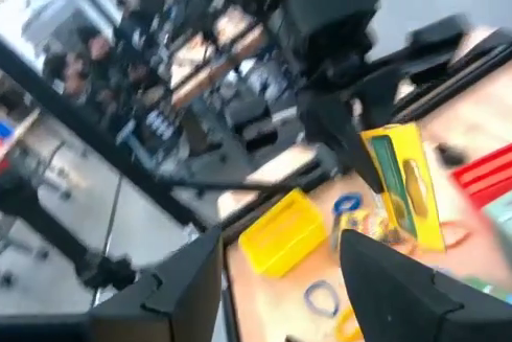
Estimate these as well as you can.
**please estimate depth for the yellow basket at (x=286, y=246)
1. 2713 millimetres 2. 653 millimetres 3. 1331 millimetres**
2. 653 millimetres

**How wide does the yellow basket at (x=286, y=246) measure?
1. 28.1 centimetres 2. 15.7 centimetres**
2. 15.7 centimetres

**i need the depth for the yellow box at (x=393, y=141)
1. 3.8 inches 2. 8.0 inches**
2. 8.0 inches

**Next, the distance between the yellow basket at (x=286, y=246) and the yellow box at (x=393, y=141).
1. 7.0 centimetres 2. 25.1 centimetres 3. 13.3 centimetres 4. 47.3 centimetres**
4. 47.3 centimetres

